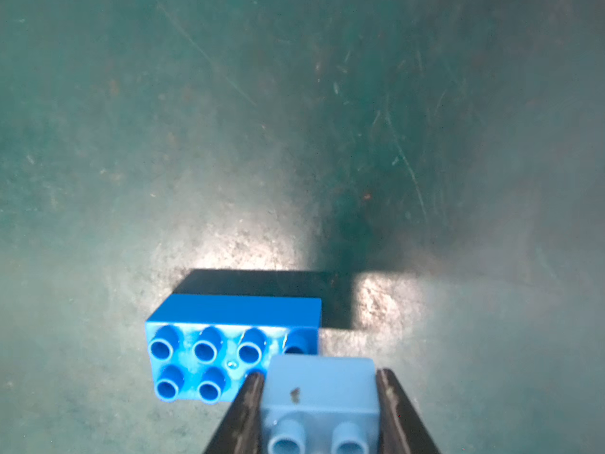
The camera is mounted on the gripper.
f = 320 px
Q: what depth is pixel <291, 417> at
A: 0.081 m
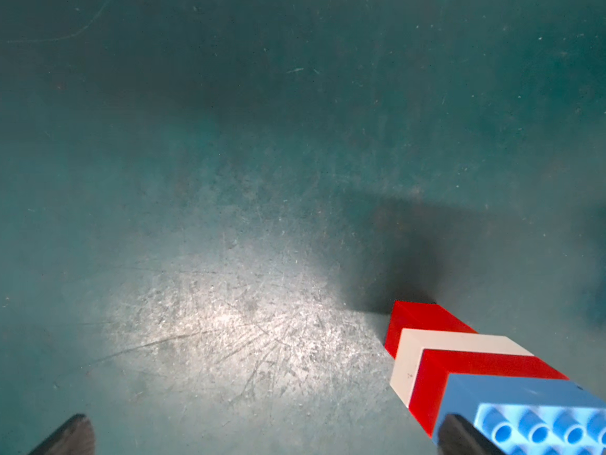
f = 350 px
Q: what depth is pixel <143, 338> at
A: 0.193 m
